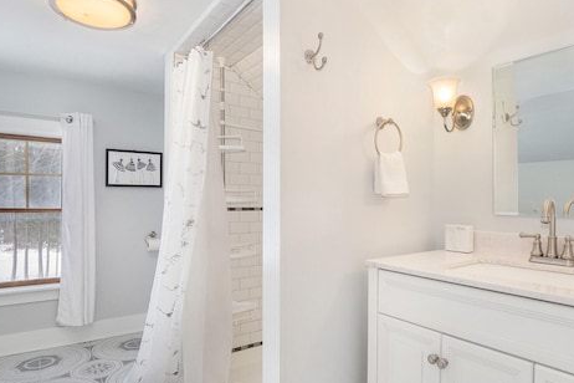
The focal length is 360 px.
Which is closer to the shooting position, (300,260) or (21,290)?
(300,260)

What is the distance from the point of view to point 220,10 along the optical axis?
7.03 ft

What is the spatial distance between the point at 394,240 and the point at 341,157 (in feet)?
1.78

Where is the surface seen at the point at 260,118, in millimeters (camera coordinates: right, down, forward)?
(-202, -591, 2992)

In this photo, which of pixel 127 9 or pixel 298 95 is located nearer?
pixel 298 95

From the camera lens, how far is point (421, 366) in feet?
4.26

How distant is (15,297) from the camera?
3.26 meters

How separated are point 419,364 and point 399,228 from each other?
27.7 inches

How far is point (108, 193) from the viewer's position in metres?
3.62

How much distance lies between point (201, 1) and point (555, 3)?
5.82 feet

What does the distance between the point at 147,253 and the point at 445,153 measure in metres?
3.05

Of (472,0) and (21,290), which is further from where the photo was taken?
(21,290)

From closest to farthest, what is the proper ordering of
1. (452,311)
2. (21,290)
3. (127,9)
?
1. (452,311)
2. (127,9)
3. (21,290)

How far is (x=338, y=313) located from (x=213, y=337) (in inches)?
37.9

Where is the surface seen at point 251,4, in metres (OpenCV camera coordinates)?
(-0.18, -1.02, 2.01)

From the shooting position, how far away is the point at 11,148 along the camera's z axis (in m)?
3.43

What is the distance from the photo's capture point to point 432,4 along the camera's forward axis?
1.70m

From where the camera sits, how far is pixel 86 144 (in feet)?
11.3

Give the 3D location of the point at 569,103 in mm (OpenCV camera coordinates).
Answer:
(1227, -379, 1451)

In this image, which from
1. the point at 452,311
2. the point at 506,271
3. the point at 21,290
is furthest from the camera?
the point at 21,290

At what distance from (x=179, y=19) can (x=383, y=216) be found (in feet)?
5.74

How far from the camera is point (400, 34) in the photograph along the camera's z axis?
1.83 meters

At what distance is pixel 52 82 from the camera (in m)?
3.44
